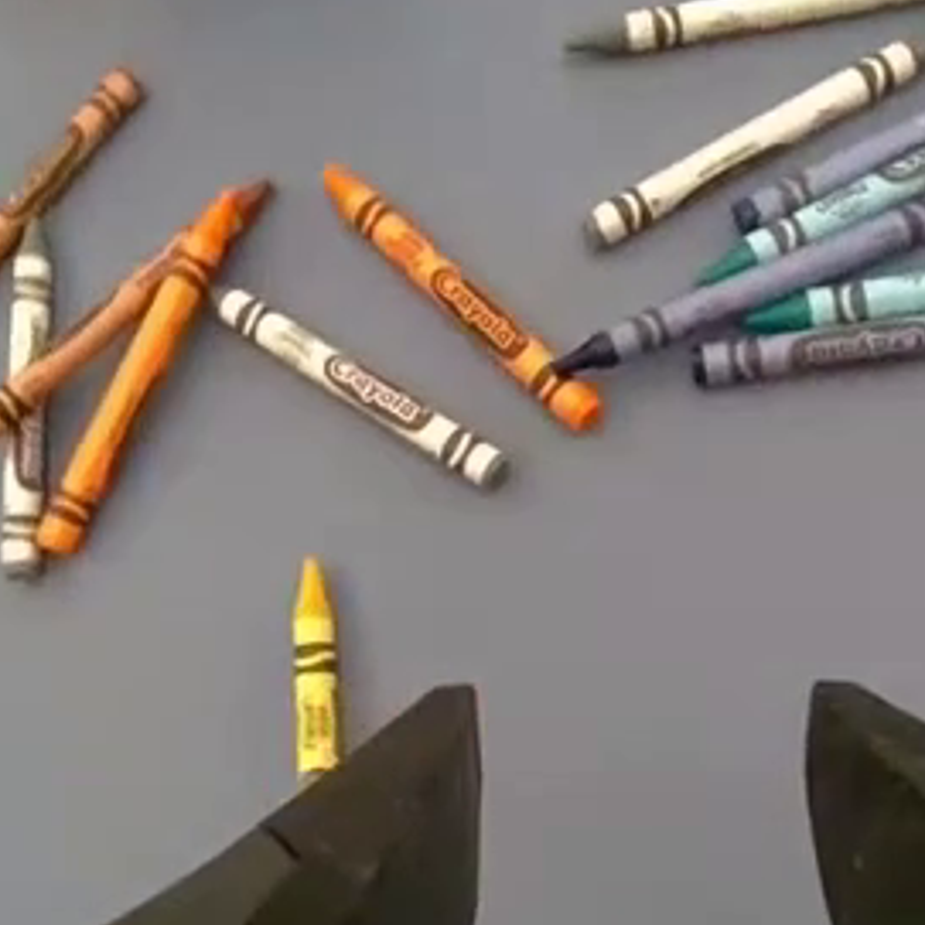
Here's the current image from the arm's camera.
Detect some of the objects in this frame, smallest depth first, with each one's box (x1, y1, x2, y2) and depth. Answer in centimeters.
1. yellow crayon: [294, 556, 341, 785]; 23.0 cm
2. white crayon: [212, 287, 509, 492]; 23.6 cm
3. orange crayon: [324, 164, 604, 433]; 23.7 cm
4. brown crayon: [34, 276, 205, 556]; 24.8 cm
5. white crayon: [0, 218, 55, 577]; 26.5 cm

